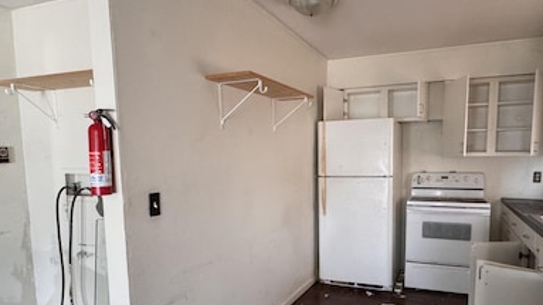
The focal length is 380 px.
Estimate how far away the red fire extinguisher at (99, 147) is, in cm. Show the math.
Edges: (100, 109), (102, 196)
Real size ≈ 33.6 cm
Size in the image = sqrt((102 - 100)^2 + (196 - 109)^2) = 87 px
Distance = focal length * real size / size in the image = 380 * 33.6 / 87 = 146.8 cm
